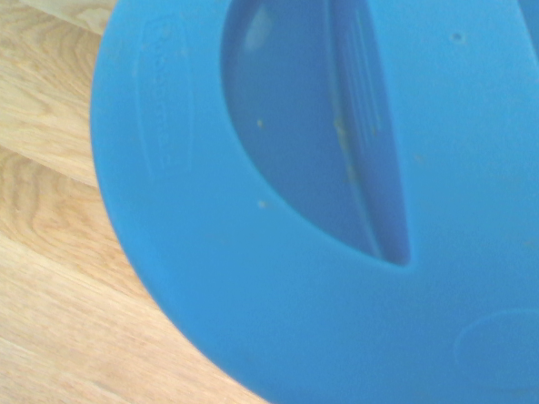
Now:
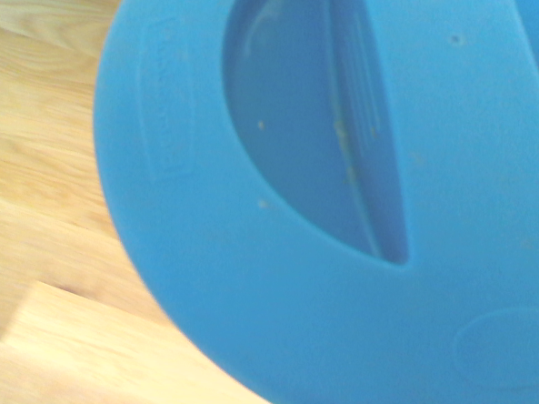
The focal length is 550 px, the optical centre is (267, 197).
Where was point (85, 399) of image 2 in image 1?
out of view
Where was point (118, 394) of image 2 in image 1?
out of view
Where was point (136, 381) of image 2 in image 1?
out of view
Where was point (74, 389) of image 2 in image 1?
out of view
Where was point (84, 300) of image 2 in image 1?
out of view
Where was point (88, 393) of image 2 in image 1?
out of view
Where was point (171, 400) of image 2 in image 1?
out of view
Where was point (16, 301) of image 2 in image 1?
out of view
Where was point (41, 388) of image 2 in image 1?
out of view
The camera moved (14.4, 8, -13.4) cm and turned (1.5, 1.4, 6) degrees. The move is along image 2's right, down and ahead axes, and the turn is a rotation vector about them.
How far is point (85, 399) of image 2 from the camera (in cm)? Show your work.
Same point in image 1: out of view, so can't triangulate
Depth ≈ 39.9 cm
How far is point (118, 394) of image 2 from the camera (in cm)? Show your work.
Same point in image 1: out of view, so can't triangulate
Depth ≈ 40.0 cm
